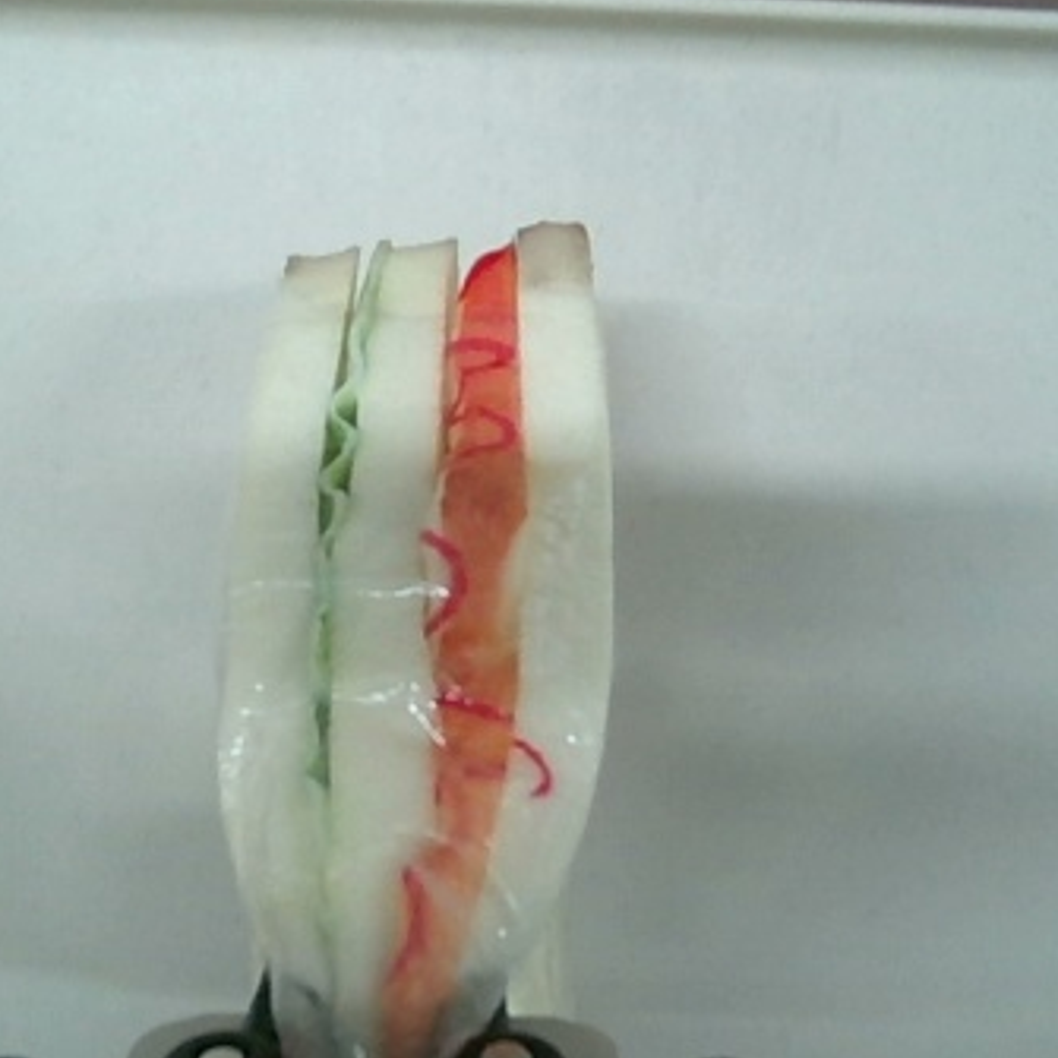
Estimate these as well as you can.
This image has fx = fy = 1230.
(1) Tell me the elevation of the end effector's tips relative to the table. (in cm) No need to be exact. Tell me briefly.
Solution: I'd estimate 10 cm.
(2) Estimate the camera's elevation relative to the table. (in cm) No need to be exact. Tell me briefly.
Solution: It's 25 cm up.
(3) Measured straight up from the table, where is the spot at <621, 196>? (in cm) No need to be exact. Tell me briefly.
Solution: Its height is 0 cm.
